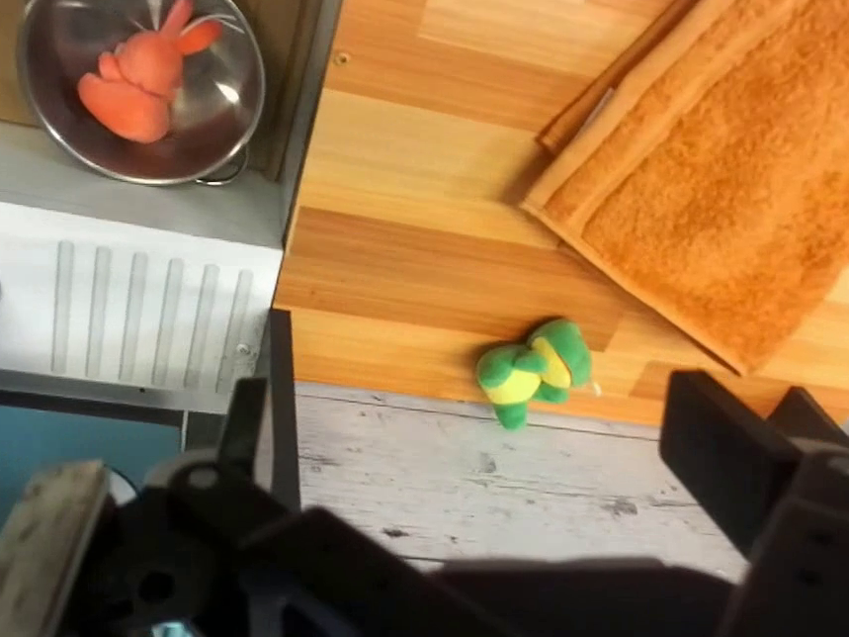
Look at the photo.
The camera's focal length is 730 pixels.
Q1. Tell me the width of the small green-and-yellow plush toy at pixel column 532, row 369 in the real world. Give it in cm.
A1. My estimate is 4.2 centimeters.

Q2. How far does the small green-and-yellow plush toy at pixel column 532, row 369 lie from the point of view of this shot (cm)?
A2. Its depth is about 40.0 centimeters.

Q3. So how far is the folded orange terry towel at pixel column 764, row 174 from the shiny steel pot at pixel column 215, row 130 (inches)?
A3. About 11.0 inches.

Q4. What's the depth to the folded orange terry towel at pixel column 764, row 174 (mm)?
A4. Roughly 350 millimeters.

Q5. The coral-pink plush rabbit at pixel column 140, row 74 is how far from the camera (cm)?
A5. It's about 38.2 centimeters away.

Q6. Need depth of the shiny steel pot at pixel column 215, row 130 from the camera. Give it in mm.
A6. About 397 millimeters.

